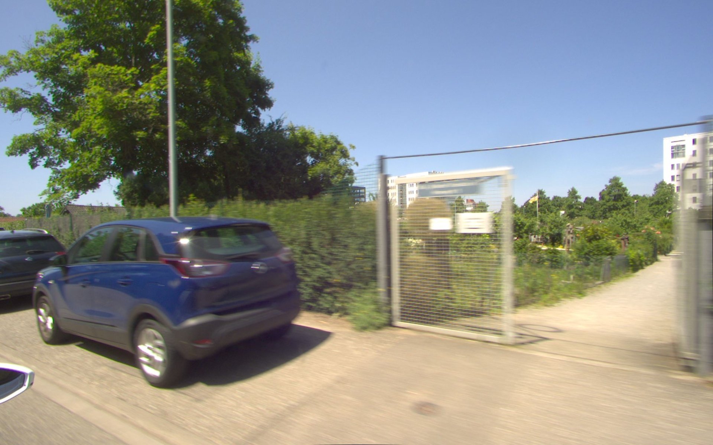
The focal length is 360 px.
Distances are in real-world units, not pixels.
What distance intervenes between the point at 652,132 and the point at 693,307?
169 centimetres

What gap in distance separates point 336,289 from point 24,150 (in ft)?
60.6

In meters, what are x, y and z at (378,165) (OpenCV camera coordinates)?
(0.30, -0.86, 5.09)

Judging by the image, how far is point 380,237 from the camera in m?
5.15

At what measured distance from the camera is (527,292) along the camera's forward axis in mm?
9062

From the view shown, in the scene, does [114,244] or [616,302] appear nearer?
[114,244]

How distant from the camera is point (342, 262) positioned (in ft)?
18.3

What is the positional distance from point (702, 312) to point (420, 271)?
11.6ft

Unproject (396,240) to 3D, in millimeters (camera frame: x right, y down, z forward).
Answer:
(563, 148, 5138)

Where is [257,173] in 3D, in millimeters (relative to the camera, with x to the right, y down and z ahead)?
(-5037, -2706, 18426)

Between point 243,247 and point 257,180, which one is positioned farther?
point 257,180

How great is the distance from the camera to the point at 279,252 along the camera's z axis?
4171mm

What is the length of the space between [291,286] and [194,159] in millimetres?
15972

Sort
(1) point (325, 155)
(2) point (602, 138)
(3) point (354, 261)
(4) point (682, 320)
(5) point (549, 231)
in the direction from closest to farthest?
(2) point (602, 138) → (3) point (354, 261) → (4) point (682, 320) → (1) point (325, 155) → (5) point (549, 231)

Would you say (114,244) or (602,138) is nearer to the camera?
(602,138)

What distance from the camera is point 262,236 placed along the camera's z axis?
4.34 metres

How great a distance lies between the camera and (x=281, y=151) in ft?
63.3

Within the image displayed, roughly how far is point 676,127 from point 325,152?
64.0ft

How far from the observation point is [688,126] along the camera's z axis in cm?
339

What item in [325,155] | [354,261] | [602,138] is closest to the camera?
[602,138]

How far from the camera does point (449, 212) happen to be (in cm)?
640

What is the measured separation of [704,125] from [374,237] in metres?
3.74

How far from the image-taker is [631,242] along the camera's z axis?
101 feet
